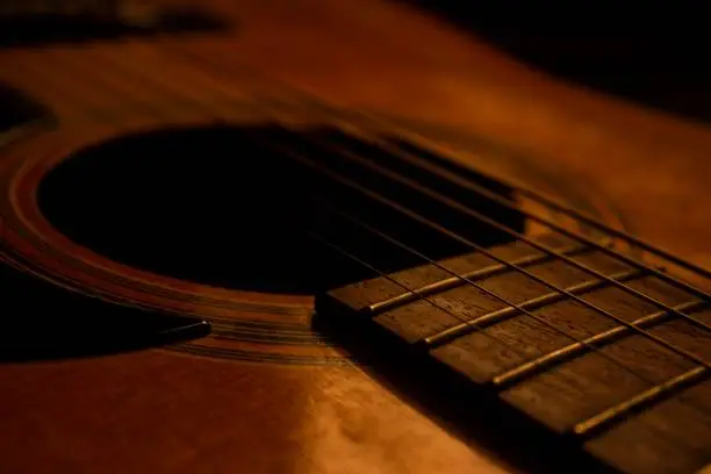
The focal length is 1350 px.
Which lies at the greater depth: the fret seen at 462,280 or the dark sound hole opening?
As for the fret seen at 462,280 and the dark sound hole opening, the farther away is the dark sound hole opening.
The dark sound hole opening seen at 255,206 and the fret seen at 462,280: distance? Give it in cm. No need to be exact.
The distance from the dark sound hole opening seen at 255,206 to the fret seen at 462,280 is 10cm.
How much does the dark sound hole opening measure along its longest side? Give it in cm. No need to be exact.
Lengthwise, the dark sound hole opening comes in at around 11cm.
